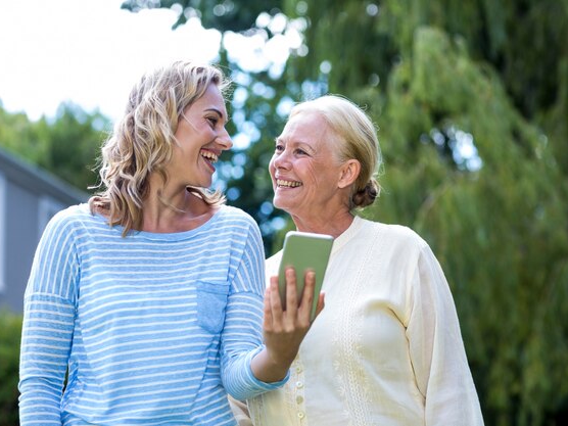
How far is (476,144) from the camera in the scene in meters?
10.0

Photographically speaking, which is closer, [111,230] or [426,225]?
[111,230]

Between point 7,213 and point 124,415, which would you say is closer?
point 124,415

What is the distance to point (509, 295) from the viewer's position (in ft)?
32.1

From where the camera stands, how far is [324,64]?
12.3 meters

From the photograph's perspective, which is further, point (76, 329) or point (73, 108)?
point (73, 108)

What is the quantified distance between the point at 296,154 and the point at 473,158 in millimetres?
6721

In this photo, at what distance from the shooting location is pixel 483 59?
36.9 feet

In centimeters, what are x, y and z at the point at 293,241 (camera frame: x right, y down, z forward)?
(2, 6, 258)

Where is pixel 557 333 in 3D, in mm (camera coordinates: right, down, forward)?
(2199, 970, 9874)

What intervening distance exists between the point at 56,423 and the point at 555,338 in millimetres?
7508

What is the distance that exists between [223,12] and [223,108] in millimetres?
13824

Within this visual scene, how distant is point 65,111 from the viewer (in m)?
42.7

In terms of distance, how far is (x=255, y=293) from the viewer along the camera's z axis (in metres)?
3.02

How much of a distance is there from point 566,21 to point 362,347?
7.86 metres

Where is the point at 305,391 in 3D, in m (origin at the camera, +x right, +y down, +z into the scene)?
(0.06, 0.52, 3.55)

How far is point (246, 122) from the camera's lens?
777 inches

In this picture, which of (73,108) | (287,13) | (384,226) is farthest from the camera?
(73,108)

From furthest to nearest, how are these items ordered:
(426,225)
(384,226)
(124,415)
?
(426,225) > (384,226) > (124,415)

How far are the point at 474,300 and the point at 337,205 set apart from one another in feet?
19.8

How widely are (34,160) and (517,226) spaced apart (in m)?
32.8

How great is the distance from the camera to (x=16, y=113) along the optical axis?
45.4 metres

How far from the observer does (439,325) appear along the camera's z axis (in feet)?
11.8
